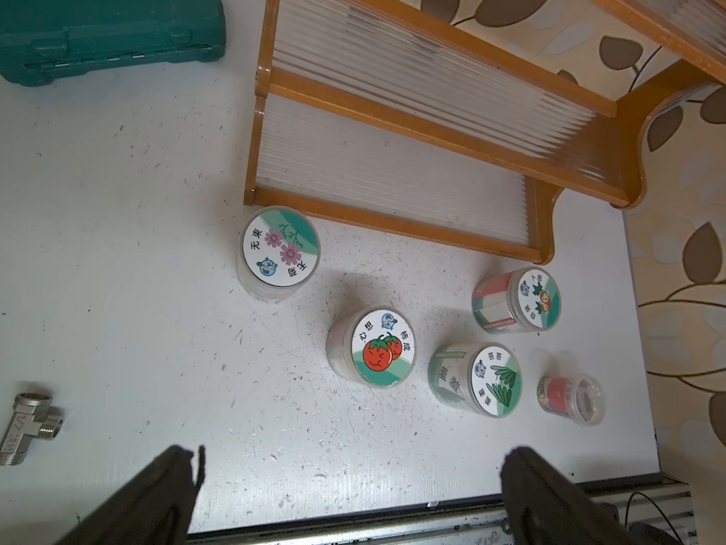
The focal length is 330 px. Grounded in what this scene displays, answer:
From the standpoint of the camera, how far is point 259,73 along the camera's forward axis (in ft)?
0.872

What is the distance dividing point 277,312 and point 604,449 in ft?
1.921

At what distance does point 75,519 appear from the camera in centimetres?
28.8

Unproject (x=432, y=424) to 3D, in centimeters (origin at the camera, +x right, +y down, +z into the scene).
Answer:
(9.4, 19.5, 44.4)

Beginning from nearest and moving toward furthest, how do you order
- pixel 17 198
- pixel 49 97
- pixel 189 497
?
pixel 189 497
pixel 17 198
pixel 49 97

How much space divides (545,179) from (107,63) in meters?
0.518

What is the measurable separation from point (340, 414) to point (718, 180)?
0.820 meters

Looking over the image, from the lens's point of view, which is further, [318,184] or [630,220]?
[630,220]

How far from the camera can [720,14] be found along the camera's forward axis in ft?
1.075

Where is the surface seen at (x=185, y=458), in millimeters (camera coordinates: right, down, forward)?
(-51, 50, 91)

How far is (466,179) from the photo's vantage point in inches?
21.88

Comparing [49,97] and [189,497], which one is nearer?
[189,497]

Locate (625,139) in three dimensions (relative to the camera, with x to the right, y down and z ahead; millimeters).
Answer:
(358, -170, 461)

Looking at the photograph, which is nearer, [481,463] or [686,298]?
[481,463]

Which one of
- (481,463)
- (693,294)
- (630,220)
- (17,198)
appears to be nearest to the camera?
(17,198)

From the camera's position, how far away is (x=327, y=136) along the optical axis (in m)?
0.472

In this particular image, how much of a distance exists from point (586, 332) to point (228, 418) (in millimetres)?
604

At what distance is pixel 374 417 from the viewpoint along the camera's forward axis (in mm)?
416

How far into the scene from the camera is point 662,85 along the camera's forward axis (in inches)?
16.83

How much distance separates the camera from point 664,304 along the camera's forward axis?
698mm

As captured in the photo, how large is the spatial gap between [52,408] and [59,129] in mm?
274

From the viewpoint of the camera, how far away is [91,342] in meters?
0.319

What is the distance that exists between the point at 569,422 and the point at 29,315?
72.7 centimetres
